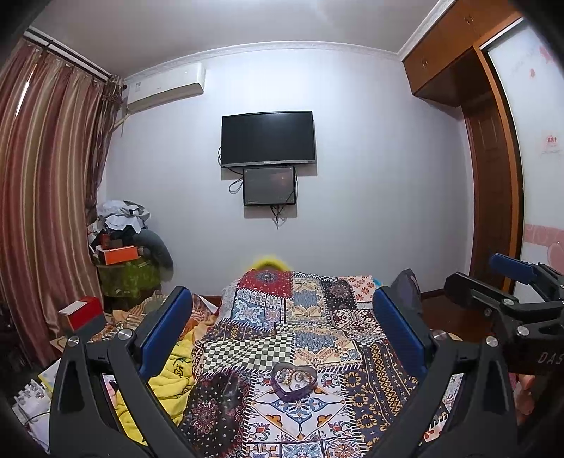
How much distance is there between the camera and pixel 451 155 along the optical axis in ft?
5.180

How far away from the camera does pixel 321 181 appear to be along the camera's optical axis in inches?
64.17

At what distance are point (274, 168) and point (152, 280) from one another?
4.417ft

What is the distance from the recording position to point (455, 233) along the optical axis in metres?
1.654

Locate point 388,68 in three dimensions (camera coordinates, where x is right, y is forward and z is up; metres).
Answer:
(1.039, 1.507, 1.559)

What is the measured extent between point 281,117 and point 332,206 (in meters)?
0.804

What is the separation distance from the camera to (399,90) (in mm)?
1532

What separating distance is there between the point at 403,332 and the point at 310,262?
1.654m

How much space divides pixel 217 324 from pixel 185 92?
1.861 metres

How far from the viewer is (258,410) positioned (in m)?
0.298

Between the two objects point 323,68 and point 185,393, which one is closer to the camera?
point 185,393

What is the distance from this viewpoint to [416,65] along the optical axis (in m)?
1.291

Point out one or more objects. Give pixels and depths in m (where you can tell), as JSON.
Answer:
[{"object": "patchwork cloth", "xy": [302, 310], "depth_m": 0.827}, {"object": "striped curtain", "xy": [46, 197]}]

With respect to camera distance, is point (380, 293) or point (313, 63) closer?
point (380, 293)

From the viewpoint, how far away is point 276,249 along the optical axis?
169.1 cm

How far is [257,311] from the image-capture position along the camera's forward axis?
78.9cm

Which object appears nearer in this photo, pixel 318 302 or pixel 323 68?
pixel 318 302

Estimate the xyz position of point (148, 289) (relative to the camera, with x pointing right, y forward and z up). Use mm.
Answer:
(-1089, 1463, -509)
